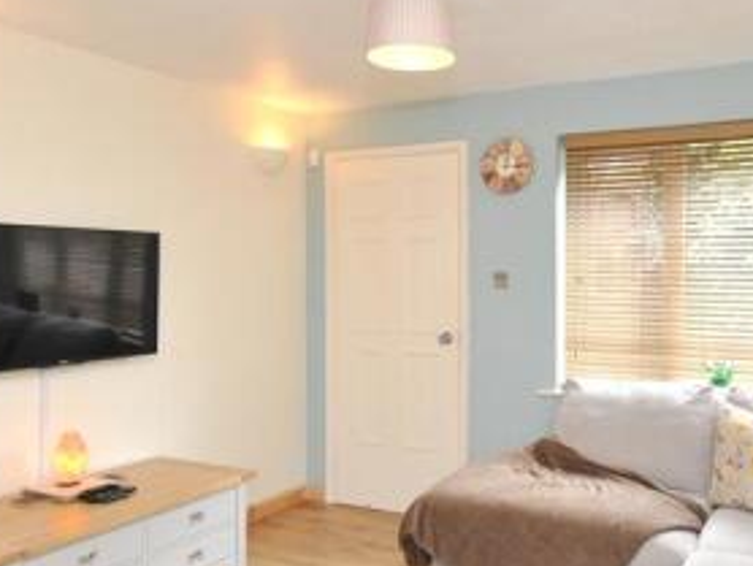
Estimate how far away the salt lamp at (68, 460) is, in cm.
290.0
